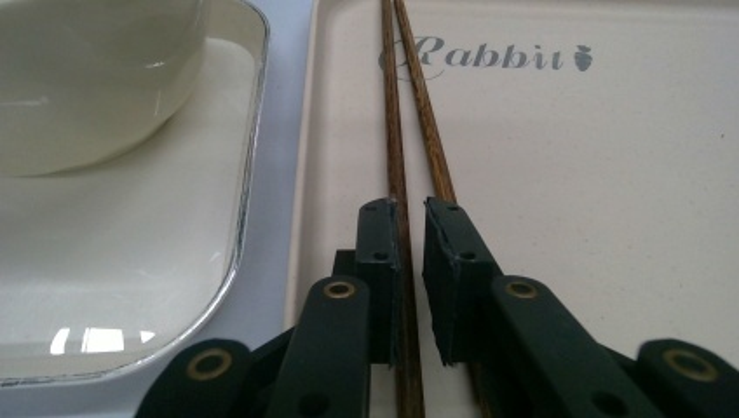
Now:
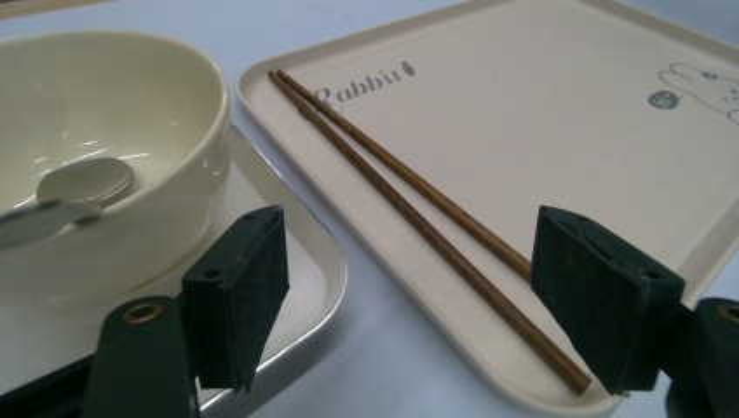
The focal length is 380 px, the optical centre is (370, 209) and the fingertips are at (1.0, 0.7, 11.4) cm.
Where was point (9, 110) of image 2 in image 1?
out of view
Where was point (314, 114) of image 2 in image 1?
[394, 66]
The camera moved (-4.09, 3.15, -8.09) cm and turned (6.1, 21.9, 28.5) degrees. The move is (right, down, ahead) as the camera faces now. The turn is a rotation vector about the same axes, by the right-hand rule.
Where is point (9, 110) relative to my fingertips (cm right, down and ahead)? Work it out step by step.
In image 1: out of view, so can't triangulate
Estimated depth ≈ 15.6 cm
Right of the camera ≈ -15.0 cm
Down from the camera ≈ -4.1 cm
Offset = (right, down, depth) - fingertips = (-15.0, -4.1, 15.6) - (1.0, 0.7, 11.4) = (-16.0, -4.8, 4.2) cm
Between the fingers? no
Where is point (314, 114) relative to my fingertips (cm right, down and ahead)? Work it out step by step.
In image 1: (394, 66)
Lens distortion: small
With the camera's turn undone = (394, 66) rotated by (-6.1, -21.9, -28.5) degrees = (185, 143)
Shift in x = 185 - 314 = -129 px
Pixels from centre = 185 - 370 = -185 px
Depth = (focal length · move right - pixels from centre · move ahead) / shift = (380 · (-4.09) - (-185) · (-8.09)) / (-129) = (-1554.2 - 1496.65) / (-129) = -3050.85 / (-129) = 23.6 cm
Right of the camera = (x - centre x) · depth / focal length = (314 - 370) · 23.6 / 380 = -3.5 cm
Down from the camera = (y - centre y) · depth / focal length = (114 - 209) · 23.6 / 380 = -5.9 cm
Offset = (right, down, depth) - fingertips = (-3.5, -5.9, 23.6) - (1.0, 0.7, 11.4) = (-4.5, -6.6, 12.2) cm
Between the fingers? no
